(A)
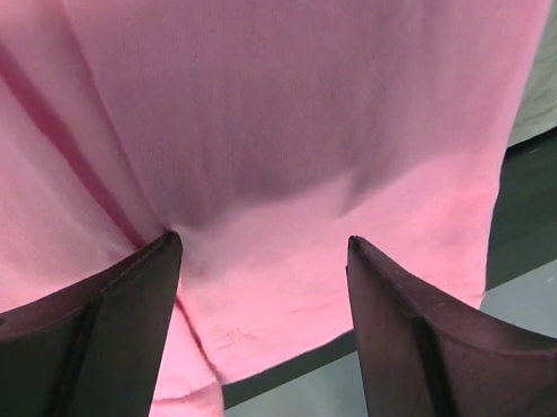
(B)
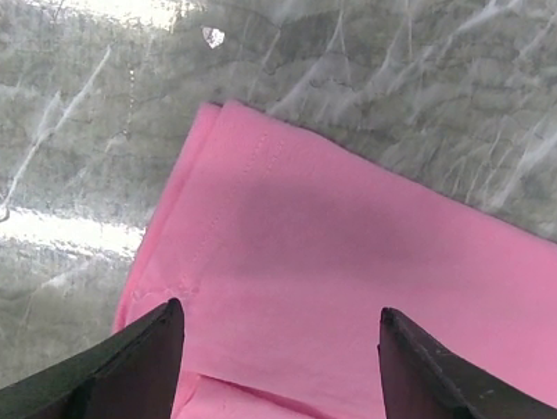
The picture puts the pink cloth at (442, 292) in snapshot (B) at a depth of nine inches.
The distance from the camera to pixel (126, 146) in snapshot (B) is seven inches.
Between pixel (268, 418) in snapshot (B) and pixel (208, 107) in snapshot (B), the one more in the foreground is pixel (208, 107) in snapshot (B).
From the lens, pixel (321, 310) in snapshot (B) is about eight inches away.
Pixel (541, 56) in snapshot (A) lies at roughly six inches from the camera.
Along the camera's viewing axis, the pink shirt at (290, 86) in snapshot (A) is five inches out.
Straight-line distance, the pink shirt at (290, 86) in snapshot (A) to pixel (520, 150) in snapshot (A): four inches.
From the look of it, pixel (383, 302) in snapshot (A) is four inches from the camera.
